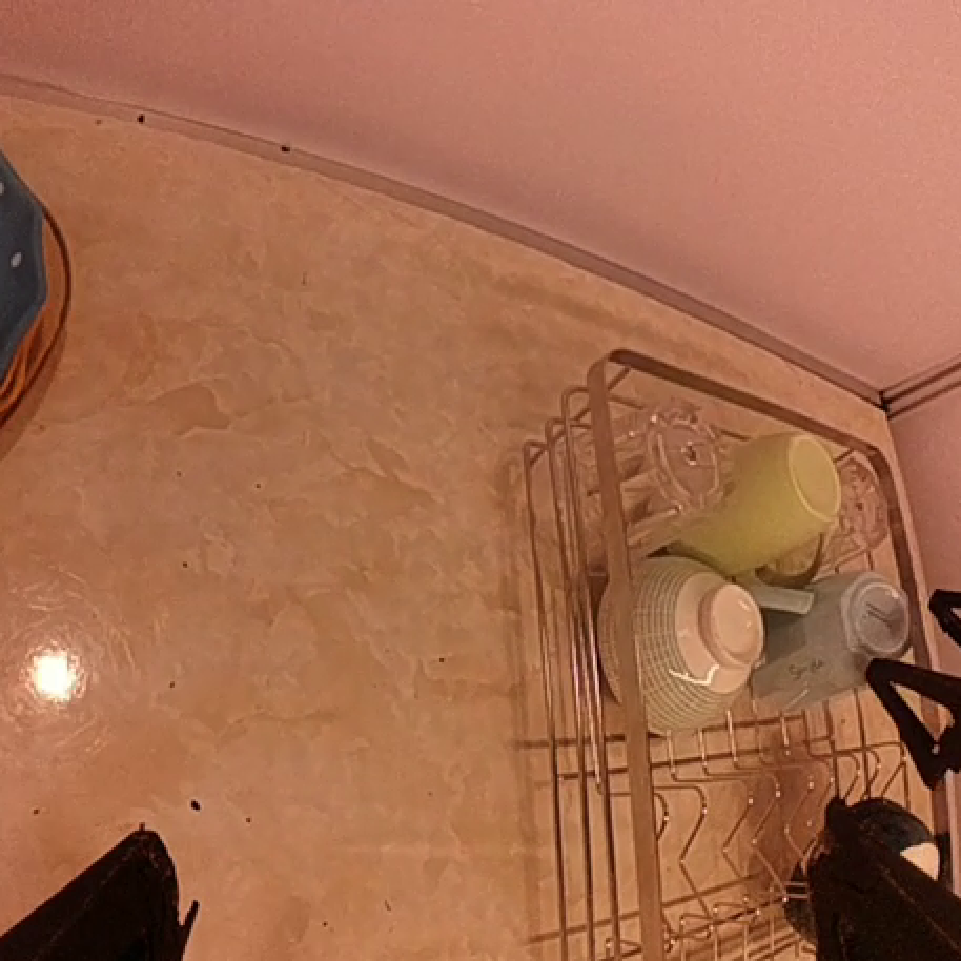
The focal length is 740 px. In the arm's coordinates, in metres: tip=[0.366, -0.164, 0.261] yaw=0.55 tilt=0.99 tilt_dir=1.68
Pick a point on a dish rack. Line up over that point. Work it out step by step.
Dish rack: pixel (682, 831)
Going straight down, the gripper lands at: (180, 819)
Offset right in the image: about 0.309 m
Offset up in the image: about -0.013 m
Image right, in the arm's axes = (cos(yaw), sin(yaw)) = (cos(0.55), sin(0.55)) = (0.853, 0.523)
Image up, in the arm's axes = (-sin(yaw), cos(yaw)) = (-0.523, 0.853)
Move = offset right * image right + offset up * image up = 0.309 * (0.853, 0.523) + (-0.013) * (-0.523, 0.853) = (0.270, 0.151) m
Target = tip + move = (0.366, -0.164) + (0.270, 0.151) = (0.636, -0.013) m
Length of the move = sqrt(0.270^2 + 0.151^2) = 0.309 m
Lined up before moving (within 0.02 m)? 0.309 >= 0.02, so no
